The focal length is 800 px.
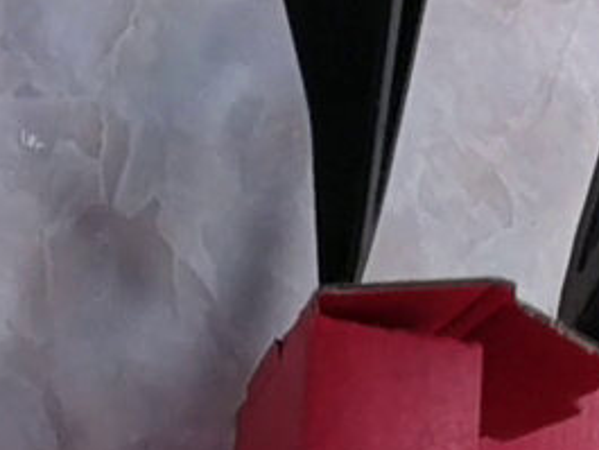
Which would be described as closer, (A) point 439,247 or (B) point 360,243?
(B) point 360,243

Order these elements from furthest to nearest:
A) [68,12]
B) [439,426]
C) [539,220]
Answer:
[539,220] > [68,12] > [439,426]

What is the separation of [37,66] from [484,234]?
123 mm

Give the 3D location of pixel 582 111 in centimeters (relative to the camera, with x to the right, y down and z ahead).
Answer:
(9.0, -3.6, 24.3)

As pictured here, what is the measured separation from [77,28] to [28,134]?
0.03 metres

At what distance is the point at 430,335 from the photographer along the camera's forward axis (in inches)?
3.96

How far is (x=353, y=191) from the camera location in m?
0.11

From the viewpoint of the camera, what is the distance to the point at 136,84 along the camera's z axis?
0.628 feet

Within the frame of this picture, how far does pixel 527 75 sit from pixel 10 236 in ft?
0.53

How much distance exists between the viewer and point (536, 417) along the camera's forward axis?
0.14 meters

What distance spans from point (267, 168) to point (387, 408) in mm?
108

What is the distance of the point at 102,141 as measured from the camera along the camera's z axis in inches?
7.19

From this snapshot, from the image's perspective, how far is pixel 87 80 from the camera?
18.7 cm

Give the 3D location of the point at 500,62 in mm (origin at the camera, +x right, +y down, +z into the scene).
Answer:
(62, -50, 238)

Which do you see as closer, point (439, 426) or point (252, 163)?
point (439, 426)

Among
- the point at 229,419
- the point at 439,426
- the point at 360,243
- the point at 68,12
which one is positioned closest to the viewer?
the point at 439,426

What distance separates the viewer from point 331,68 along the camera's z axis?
0.326 ft

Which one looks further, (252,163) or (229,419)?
(252,163)

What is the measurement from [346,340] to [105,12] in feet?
0.44

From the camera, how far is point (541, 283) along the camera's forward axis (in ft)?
0.69

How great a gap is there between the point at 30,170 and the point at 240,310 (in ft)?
0.19

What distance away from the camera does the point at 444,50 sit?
23.1 cm

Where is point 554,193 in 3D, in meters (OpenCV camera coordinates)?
(0.074, -0.009, 0.225)
